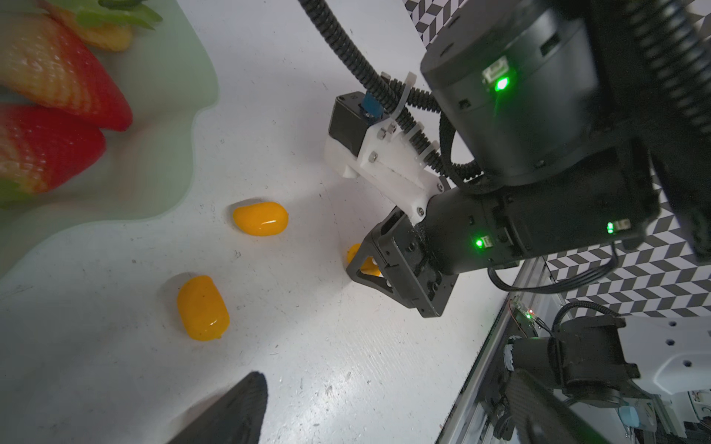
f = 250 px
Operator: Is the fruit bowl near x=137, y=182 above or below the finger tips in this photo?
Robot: above
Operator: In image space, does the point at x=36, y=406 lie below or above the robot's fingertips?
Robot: below
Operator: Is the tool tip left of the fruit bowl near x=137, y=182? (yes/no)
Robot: no
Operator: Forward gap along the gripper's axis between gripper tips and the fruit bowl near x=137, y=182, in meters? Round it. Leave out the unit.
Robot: 0.07
